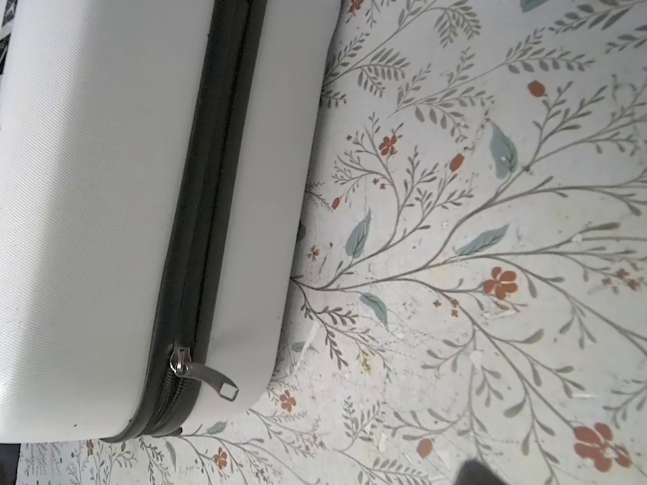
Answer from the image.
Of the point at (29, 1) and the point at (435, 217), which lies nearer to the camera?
point at (29, 1)
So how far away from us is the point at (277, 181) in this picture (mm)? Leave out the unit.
299
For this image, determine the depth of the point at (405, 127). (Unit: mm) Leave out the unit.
306
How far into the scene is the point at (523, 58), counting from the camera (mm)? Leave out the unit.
269
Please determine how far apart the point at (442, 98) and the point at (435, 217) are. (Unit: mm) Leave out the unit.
69
